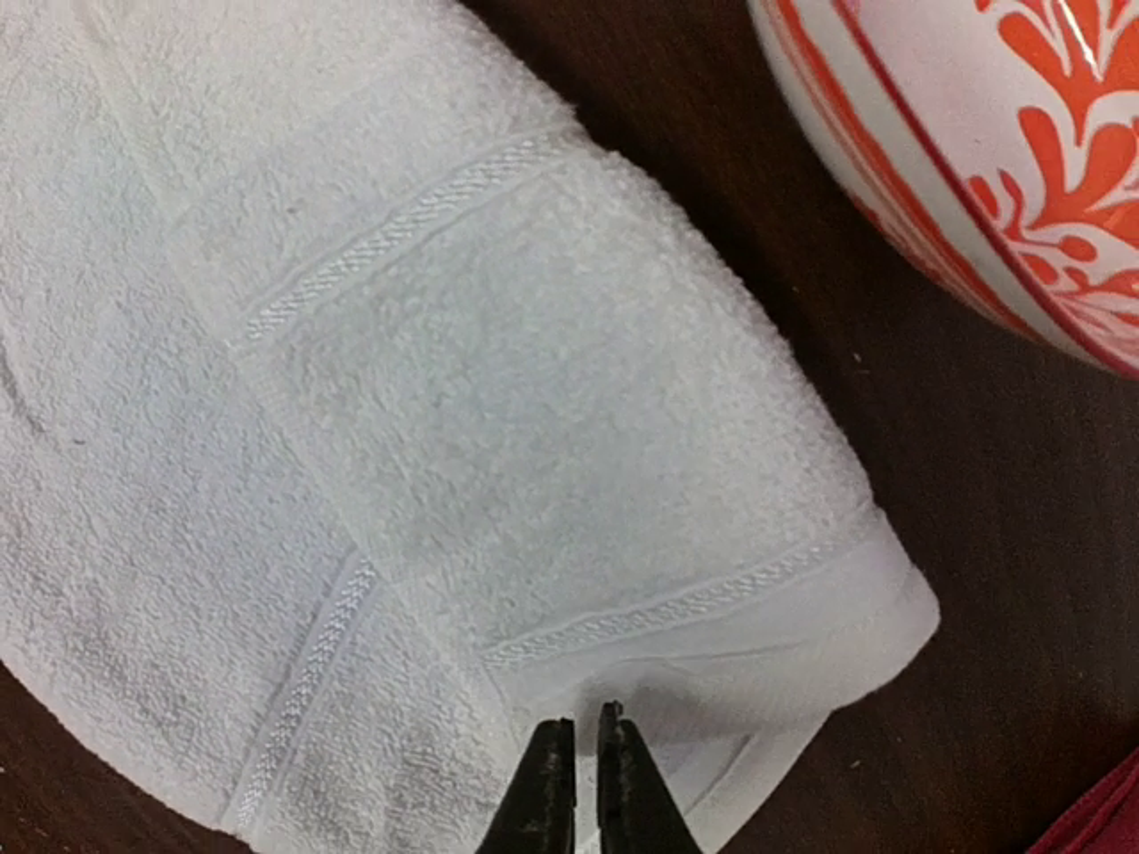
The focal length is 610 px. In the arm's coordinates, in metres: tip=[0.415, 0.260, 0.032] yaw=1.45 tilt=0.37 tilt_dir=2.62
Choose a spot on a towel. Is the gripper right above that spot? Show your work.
Towel: pixel (534, 392)
Spot straight below the gripper: (581, 723)
Offset right in the image ≈ -0.006 m
Offset up in the image ≈ 0.060 m
Image right, in the arm's axes = (cos(yaw), sin(yaw)) = (cos(1.45), sin(1.45)) = (0.121, 0.993)
Image up, in the arm's axes = (-sin(yaw), cos(yaw)) = (-0.993, 0.121)
Move = offset right × image right + offset up × image up = -0.006 × (0.121, 0.993) + 0.060 × (-0.993, 0.121) = (-0.060, 0.001) m
New position = tip + move = (0.415, 0.260) + (-0.060, 0.001) = (0.355, 0.261) m
Distance to move = √((-0.060)² + 0.001²) = 0.060 m
Lined up (within 0.02 m)? 0.060 ≥ 0.02, so no
